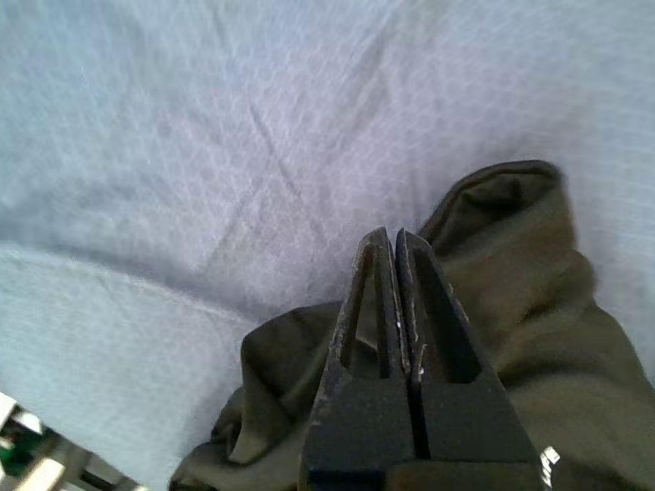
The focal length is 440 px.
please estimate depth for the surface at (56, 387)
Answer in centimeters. 24.7 centimetres
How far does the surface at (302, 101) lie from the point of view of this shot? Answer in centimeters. 19.6 centimetres
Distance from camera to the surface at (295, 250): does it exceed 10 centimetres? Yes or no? yes
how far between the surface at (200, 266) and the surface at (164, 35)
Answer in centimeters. 9.9 centimetres
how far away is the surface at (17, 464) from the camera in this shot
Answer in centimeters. 70.5 centimetres
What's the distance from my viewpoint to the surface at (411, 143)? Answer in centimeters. 20.3 centimetres
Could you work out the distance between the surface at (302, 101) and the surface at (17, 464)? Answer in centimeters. 80.1 centimetres
